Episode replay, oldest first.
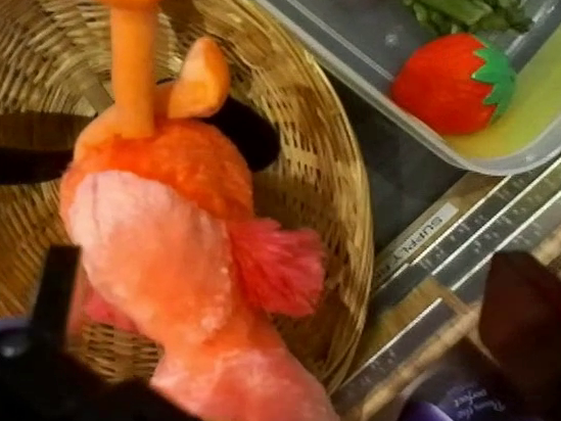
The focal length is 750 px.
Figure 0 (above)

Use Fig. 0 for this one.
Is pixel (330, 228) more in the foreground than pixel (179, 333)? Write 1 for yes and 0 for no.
0

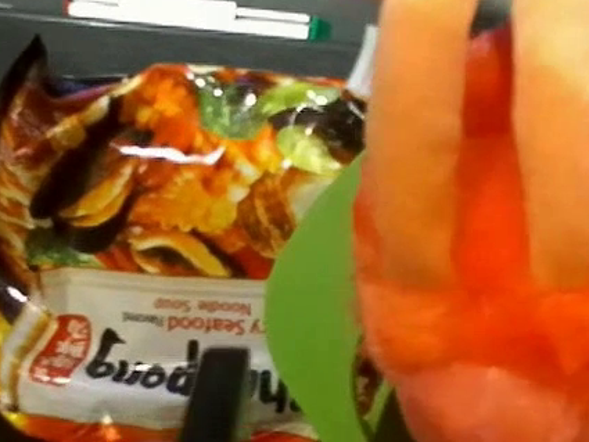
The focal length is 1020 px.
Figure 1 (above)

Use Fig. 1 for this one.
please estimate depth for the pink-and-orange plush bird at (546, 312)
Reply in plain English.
The range from the camera to the pink-and-orange plush bird at (546, 312) is 0.17 metres.

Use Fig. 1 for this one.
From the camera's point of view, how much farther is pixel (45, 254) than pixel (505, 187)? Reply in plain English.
Compared with pixel (505, 187), pixel (45, 254) is farther from the lens by 0.14 metres.

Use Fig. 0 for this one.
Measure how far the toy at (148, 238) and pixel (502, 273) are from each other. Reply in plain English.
The straight-line distance between the toy at (148, 238) and pixel (502, 273) is 0.14 metres.

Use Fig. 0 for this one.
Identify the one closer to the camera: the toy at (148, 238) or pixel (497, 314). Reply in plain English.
Comparing how far the toy at (148, 238) and pixel (497, 314) are from the camera, the nearer is pixel (497, 314).

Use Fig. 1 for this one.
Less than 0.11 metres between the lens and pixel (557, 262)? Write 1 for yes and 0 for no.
0

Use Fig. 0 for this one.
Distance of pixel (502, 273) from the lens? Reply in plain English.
The estimated depth of pixel (502, 273) from the camera is 0.16 metres.

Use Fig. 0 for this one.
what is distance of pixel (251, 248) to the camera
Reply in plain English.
The camera sees pixel (251, 248) at a depth of 0.29 metres.

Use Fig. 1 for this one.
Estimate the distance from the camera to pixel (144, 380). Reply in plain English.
Along the camera's viewing axis, pixel (144, 380) is 0.31 metres out.

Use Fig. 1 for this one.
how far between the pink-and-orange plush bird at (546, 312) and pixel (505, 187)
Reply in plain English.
The actual distance between the pink-and-orange plush bird at (546, 312) and pixel (505, 187) is close to 0.02 metres.

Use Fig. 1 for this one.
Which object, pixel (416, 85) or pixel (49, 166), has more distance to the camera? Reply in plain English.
Given pixel (416, 85) and pixel (49, 166), the farther one from the lens is pixel (49, 166).

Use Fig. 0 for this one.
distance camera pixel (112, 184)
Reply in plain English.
In camera coordinates, pixel (112, 184) has a depth of 0.28 metres.

